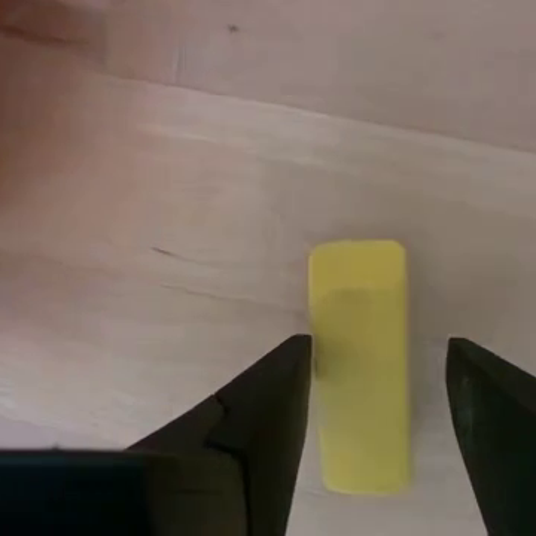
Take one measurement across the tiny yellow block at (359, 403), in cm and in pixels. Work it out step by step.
True size ≈ 5.9 cm
Edges: (357, 240), (361, 493)
Size in the image = sqrt((361 - 357)^2 + (493 - 240)^2) = 253 px
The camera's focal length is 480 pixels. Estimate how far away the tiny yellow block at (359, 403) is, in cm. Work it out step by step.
Depth = focal length * true size / size in the image = 480 * 5.9 / 253 = 11.2 cm
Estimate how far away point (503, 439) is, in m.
0.078
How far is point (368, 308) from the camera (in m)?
0.105
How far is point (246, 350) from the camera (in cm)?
12.1
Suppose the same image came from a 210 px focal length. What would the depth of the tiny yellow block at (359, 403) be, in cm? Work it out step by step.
Depth = focal length * true size / size in the image = 210 * 5.9 / 253 = 4.9 cm
